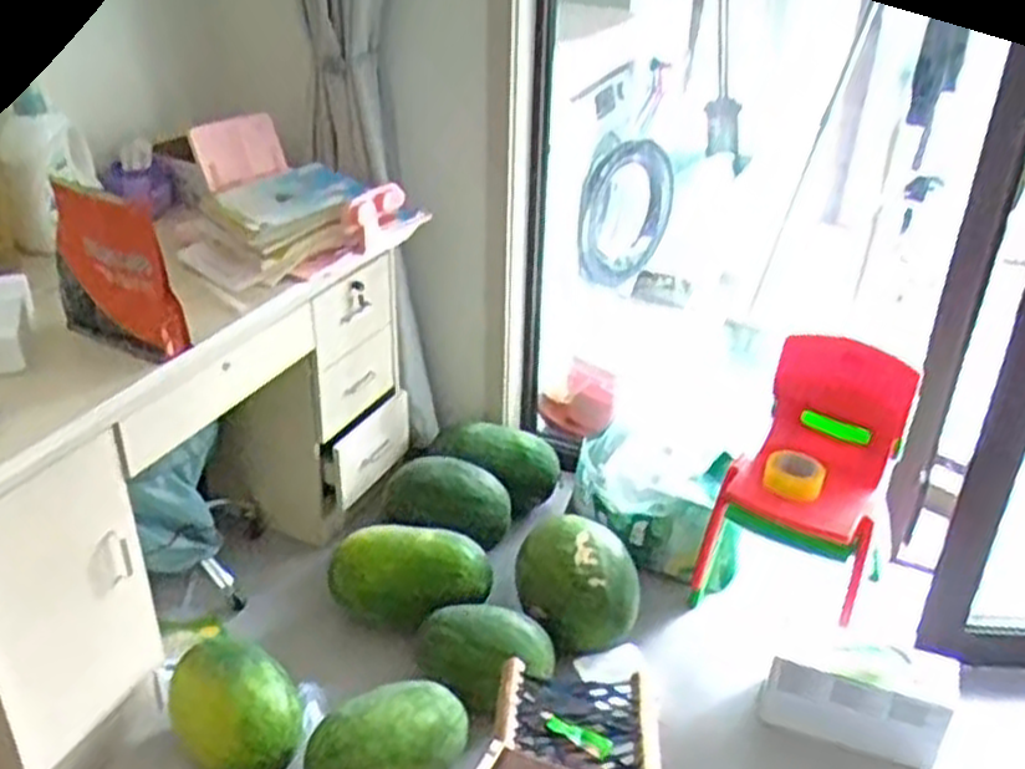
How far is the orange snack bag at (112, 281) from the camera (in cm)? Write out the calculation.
Edge pixels: (52, 179), (189, 347)
Actual size ~ 33.7 cm
Size in pixels = sqrt((189 - 52)**2 + (347 - 179)**2) = 217 px
Focal length ~ 960 px
Depth = focal length * actual size / size in pixels = 960 * 33.7 / 217 = 149.1 cm
